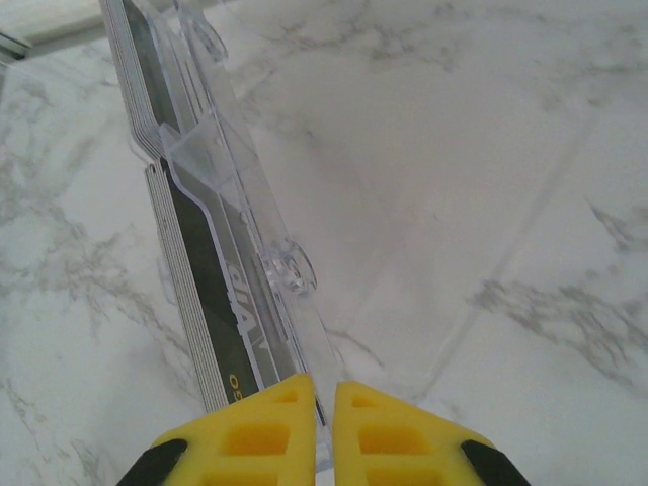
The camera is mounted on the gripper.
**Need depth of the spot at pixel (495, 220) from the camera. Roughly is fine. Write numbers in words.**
sixteen centimetres

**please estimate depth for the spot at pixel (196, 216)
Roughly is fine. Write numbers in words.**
twelve centimetres

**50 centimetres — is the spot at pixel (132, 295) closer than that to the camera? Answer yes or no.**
yes

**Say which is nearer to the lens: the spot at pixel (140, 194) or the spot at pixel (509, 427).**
the spot at pixel (509, 427)

